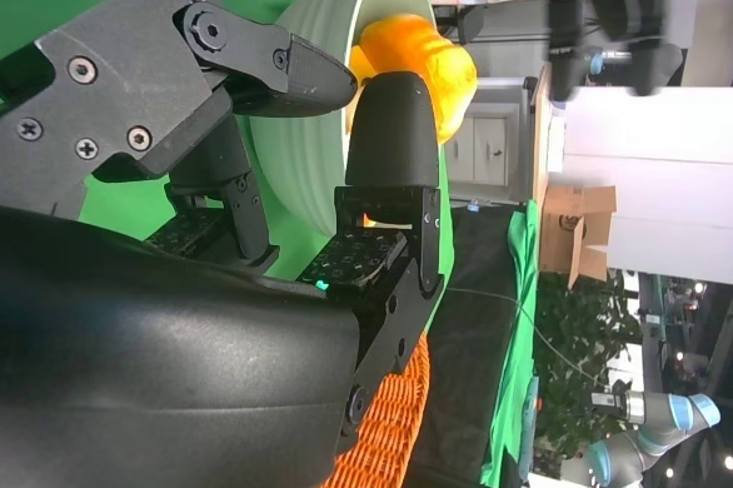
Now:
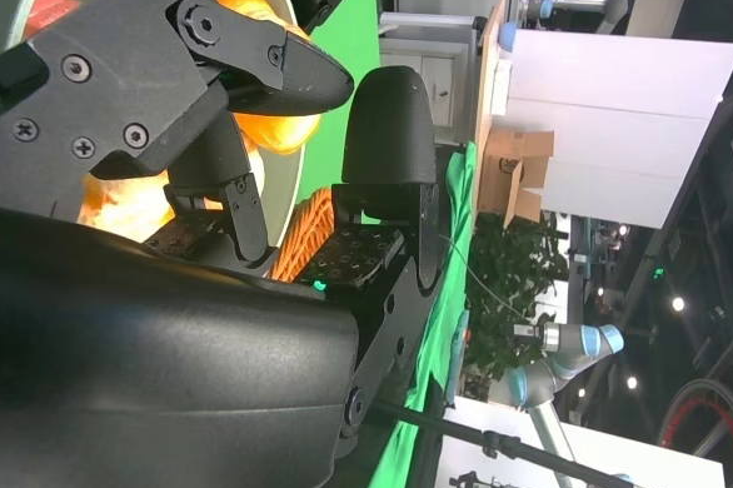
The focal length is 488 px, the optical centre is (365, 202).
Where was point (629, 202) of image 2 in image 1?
[704, 257]
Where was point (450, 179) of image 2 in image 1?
[513, 239]
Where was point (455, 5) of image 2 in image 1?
[504, 67]
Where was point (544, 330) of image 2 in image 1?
[626, 400]
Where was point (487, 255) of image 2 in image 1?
[550, 317]
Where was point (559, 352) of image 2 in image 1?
[646, 424]
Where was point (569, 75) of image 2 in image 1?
[627, 129]
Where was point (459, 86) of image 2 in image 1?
[513, 146]
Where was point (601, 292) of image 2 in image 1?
[680, 356]
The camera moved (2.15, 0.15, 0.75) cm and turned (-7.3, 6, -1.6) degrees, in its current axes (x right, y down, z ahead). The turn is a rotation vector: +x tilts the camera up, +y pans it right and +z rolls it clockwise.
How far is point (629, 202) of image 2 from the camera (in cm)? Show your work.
In image 1: (704, 257)
Lens distortion: small
Without the rotation = (704, 257) rotated by (7.3, -6, 1.6) degrees = (630, 201)
Disparity in x = 630 - 629 = 1 px, too small to triangulate
Depth by eye ≈ 262.9 cm
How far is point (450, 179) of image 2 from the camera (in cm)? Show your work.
In image 1: (513, 239)
Lens distortion: small
Without the rotation = (513, 239) rotated by (7.3, -6, 1.6) degrees = (458, 180)
Disparity in x = 458 - 450 = 8 px, too small to triangulate
Depth by eye ≈ 126.8 cm
